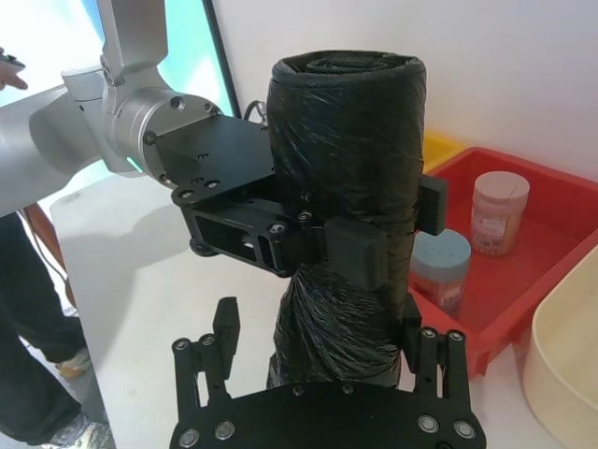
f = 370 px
[request] What's the end-to-end length of the pink jar located at x=501, y=192? Give it in mm. Just the number.
[reply] 89
[request] Say the depth of the pink jar located at x=501, y=192. Give it in mm. Just the number.
[reply] 357
